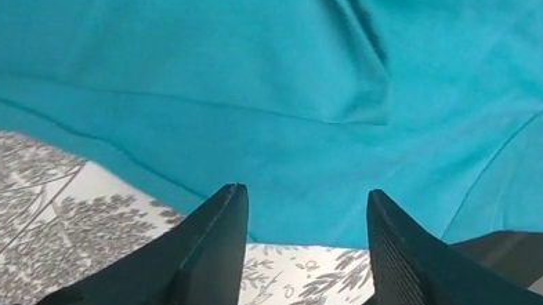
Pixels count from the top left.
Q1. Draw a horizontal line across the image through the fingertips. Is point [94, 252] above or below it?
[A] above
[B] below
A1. [B]

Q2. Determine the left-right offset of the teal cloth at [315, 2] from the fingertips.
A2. 4 mm right.

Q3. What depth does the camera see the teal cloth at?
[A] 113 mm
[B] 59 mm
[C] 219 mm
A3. [C]

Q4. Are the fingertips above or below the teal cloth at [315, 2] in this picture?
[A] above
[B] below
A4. [B]

